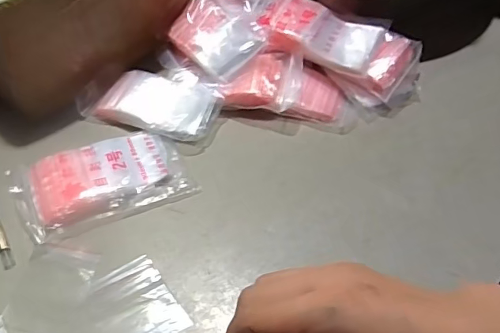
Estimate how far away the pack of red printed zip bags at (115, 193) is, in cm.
40.6
